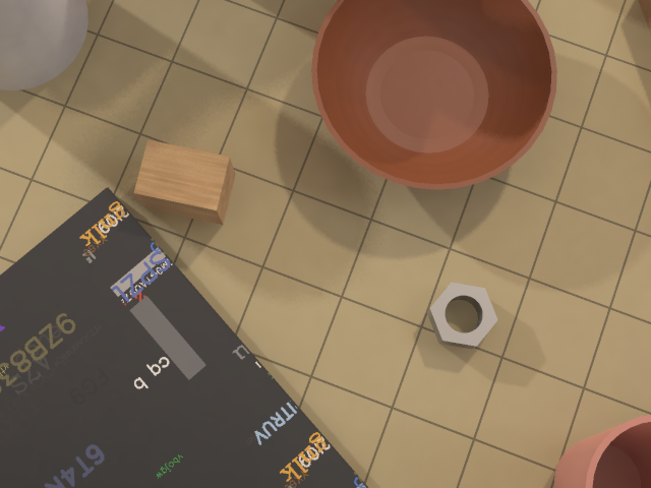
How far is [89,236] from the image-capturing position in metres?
0.534

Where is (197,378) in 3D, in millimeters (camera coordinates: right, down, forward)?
(-68, 72, 519)

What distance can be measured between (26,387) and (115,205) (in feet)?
0.356

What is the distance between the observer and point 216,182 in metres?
0.518

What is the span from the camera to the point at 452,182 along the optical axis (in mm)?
515

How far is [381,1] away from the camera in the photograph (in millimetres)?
551

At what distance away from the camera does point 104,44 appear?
571 millimetres

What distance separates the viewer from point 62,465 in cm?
51.0

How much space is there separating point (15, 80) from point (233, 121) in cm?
12.5

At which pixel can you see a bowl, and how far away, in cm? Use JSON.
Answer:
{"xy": [434, 86], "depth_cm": 56.2}

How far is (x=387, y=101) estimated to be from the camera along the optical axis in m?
0.560

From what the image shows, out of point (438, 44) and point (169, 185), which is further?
point (438, 44)

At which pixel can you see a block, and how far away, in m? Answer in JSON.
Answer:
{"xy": [185, 182], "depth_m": 0.518}

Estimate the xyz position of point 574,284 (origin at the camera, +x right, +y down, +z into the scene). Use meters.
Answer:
(0.139, 0.022, 0.544)

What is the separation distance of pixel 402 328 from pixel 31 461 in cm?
21.0

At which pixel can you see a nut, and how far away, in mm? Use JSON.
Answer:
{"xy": [478, 303], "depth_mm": 526}

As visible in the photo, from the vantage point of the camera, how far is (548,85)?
20.70 inches

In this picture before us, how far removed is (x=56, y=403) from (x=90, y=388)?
0.019 meters
